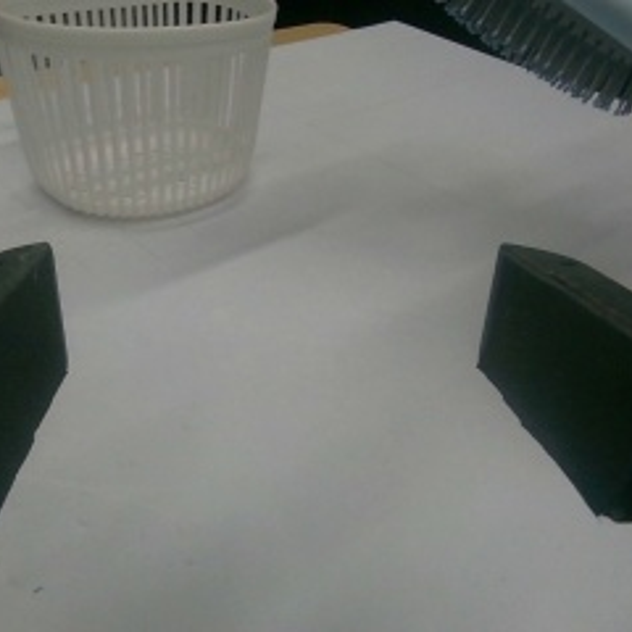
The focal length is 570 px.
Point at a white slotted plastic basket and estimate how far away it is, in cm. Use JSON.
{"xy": [135, 75], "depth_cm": 24.4}
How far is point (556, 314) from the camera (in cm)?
8.5
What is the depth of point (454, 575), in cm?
16.7
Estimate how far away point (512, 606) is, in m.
0.161
